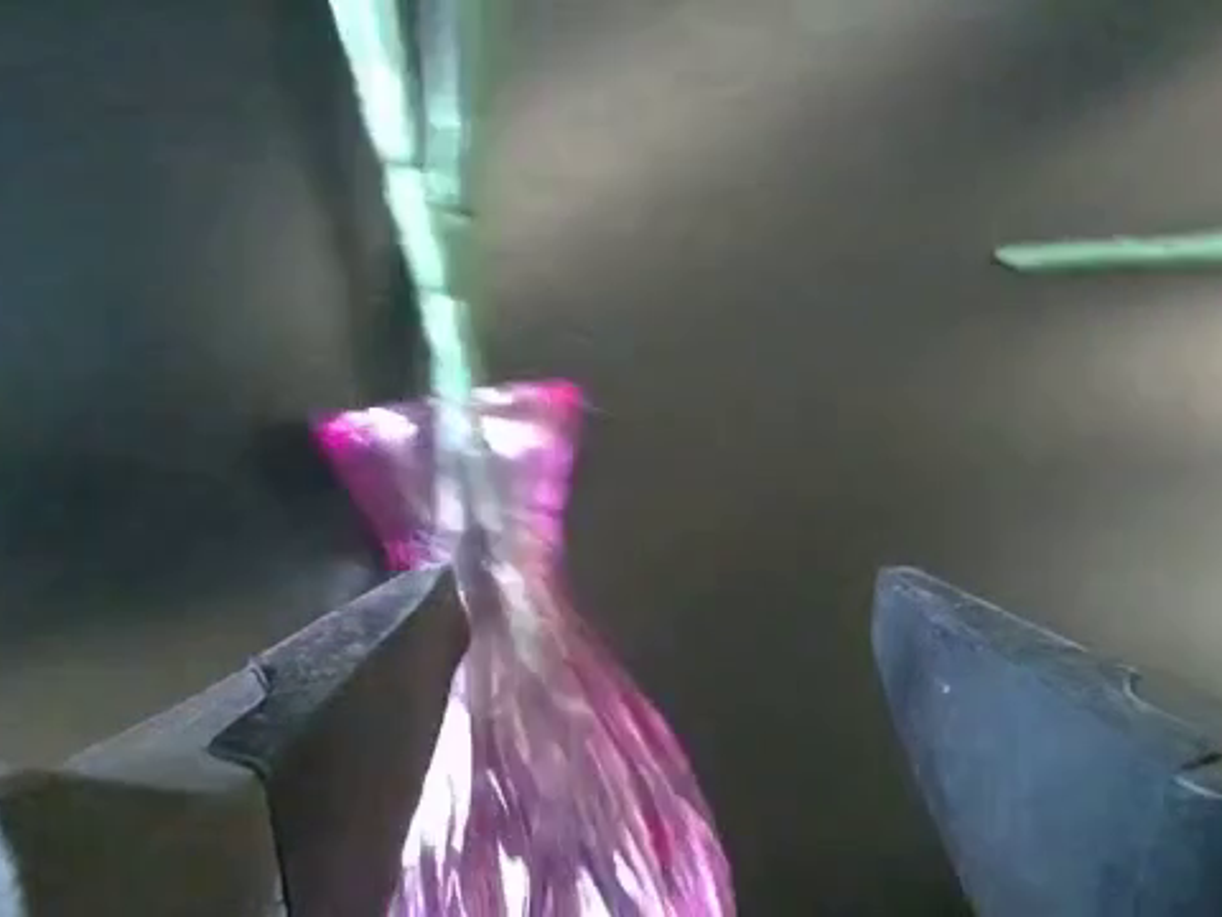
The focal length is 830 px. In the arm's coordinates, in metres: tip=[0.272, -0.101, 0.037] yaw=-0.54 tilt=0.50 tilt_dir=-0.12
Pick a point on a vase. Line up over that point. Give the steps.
Vase: pixel (546, 742)
Going straight down, the gripper lands at: (544, 537)
Error right in the picture: about -0.011 m
Error up in the picture: about -0.025 m
Picture right, in the arm's axes = (cos(yaw), sin(yaw)) = (cos(-0.54), sin(-0.54)) = (0.858, -0.514)
Picture up, in the arm's axes = (-sin(yaw), cos(yaw)) = (0.514, 0.858)
Move = error right * picture right + error up * picture up = -0.011 * (0.858, -0.514) + (-0.025) * (0.514, 0.858) = (-0.022, -0.016) m
Target = tip + move = (0.272, -0.101) + (-0.022, -0.016) = (0.250, -0.117) m
Distance to move = sqrt((-0.022)^2 + (-0.016)^2) = 0.027 m
Lined up before moving (within 0.02 m)? 0.027 >= 0.02, so no
